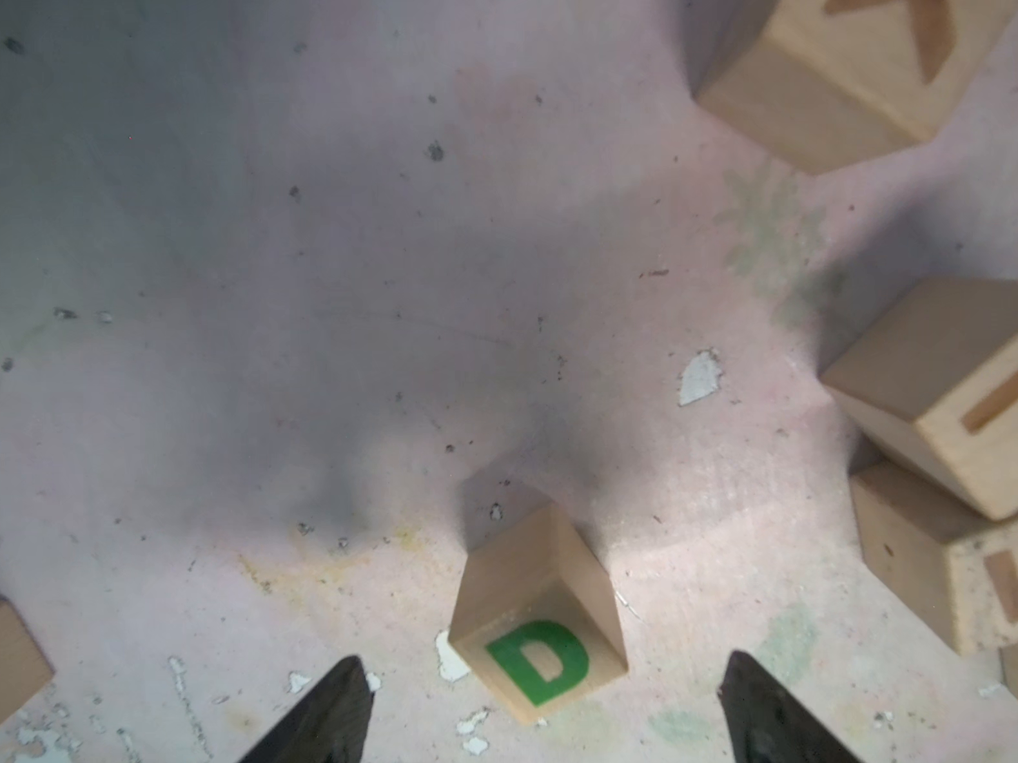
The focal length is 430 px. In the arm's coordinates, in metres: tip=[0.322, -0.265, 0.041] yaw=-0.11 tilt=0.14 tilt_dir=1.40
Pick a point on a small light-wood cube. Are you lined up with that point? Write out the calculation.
Small light-wood cube: at (534, 626)
Going straight down, the gripper lands at: (544, 660)
Offset right in the picture ≈ -0.002 m
Offset up in the picture ≈ 0.011 m
Picture right, in the arm's axes = (cos(yaw), sin(yaw)) = (cos(-0.11), sin(-0.11)) = (0.994, -0.110)
Picture up, in the arm's axes = (-sin(yaw), cos(yaw)) = (0.110, 0.994)
Move = offset right × picture right + offset up × picture up = -0.002 × (0.994, -0.110) + 0.011 × (0.110, 0.994) = (-0.001, 0.011) m
Target = tip + move = (0.322, -0.265) + (-0.001, 0.011) = (0.321, -0.254) m
Length of the move = √((-0.001)² + 0.011²) = 0.011 m
Lined up (within 0.02 m)? 0.011 < 0.02, so yes
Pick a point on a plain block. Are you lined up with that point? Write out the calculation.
Plain block: at (839, 82)
Going straight down, the gripper lands at: (544, 660)
Offset right in the picture ≈ 0.040 m
Offset up in the picture ≈ 0.099 m
Picture right, in the arm's axes = (cos(yaw), sin(yaw)) = (cos(-0.11), sin(-0.11)) = (0.994, -0.110)
Picture up, in the arm's axes = (-sin(yaw), cos(yaw)) = (0.110, 0.994)
Move = offset right × picture right + offset up × picture up = 0.040 × (0.994, -0.110) + 0.099 × (0.110, 0.994) = (0.051, 0.094) m
Target = tip + move = (0.322, -0.265) + (0.051, 0.094) = (0.373, -0.171) m
Length of the move = √(0.051² + 0.094²) = 0.107 m
Lined up (within 0.02 m)? 0.107 ≥ 0.02, so no
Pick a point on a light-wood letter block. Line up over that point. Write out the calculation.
Light-wood letter block: at (998, 581)
Going straight down, the gripper lands at: (544, 660)
Offset right in the picture ≈ 0.087 m
Offset up in the picture ≈ 0.024 m
Picture right, in the arm's axes = (cos(yaw), sin(yaw)) = (cos(-0.11), sin(-0.11)) = (0.994, -0.110)
Picture up, in the arm's axes = (-sin(yaw), cos(yaw)) = (0.110, 0.994)
Move = offset right × picture right + offset up × picture up = 0.087 × (0.994, -0.110) + 0.024 × (0.110, 0.994) = (0.089, 0.014) m
Target = tip + move = (0.322, -0.265) + (0.089, 0.014) = (0.411, -0.251) m
Length of the move = √(0.089² + 0.014²) = 0.090 m
Lined up to begin with (within 0.02 m)? 0.090 ≥ 0.02, so no
